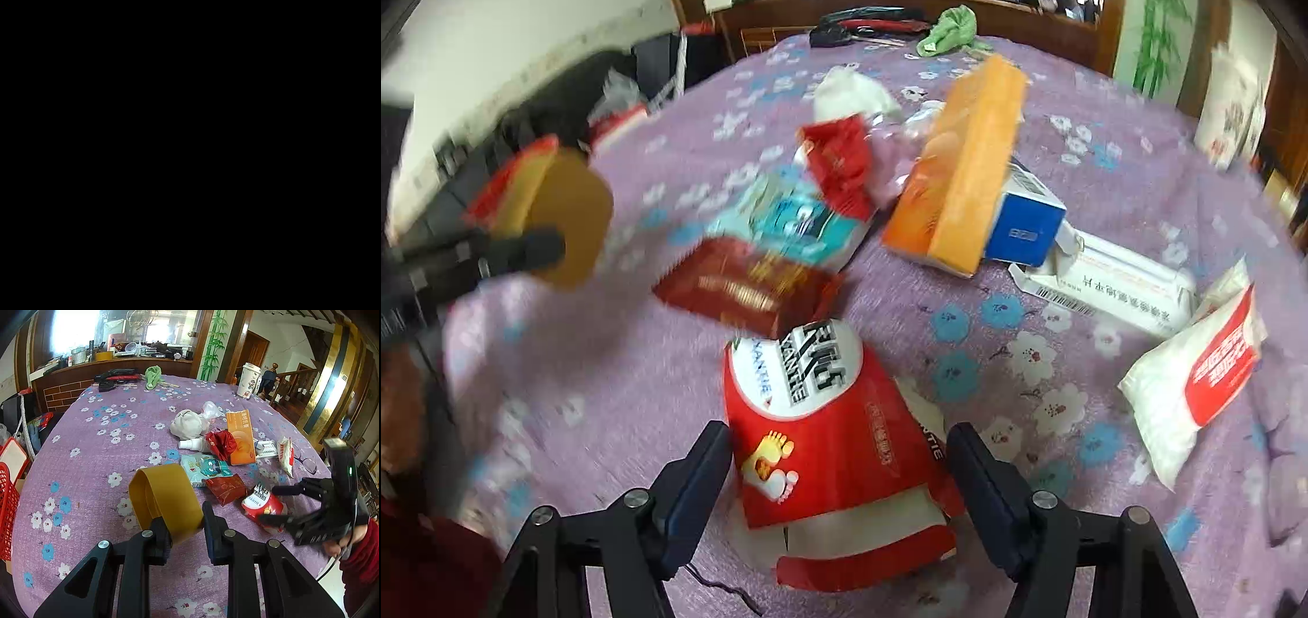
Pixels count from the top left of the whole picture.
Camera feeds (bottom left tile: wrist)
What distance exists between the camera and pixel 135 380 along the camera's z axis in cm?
51.8

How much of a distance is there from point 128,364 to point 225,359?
2.184ft

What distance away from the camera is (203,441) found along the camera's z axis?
0.859 ft

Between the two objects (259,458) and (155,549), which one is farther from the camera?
(259,458)

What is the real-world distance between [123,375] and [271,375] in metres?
2.85

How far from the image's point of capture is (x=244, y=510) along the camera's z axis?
0.665ft

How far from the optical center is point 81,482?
0.18m

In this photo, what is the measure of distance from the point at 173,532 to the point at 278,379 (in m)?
3.48

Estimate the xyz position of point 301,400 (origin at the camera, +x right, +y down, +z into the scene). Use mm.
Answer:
(2599, -1549, 2344)

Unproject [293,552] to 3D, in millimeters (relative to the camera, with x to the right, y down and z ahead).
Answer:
(170, 137, 159)

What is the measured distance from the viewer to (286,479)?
10.93 inches

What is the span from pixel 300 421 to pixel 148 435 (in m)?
2.20

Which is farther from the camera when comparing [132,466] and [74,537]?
[132,466]

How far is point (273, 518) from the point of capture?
0.542 ft

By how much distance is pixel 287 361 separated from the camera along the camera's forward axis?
300.2 centimetres

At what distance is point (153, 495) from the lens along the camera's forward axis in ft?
0.30

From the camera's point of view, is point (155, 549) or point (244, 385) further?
point (244, 385)
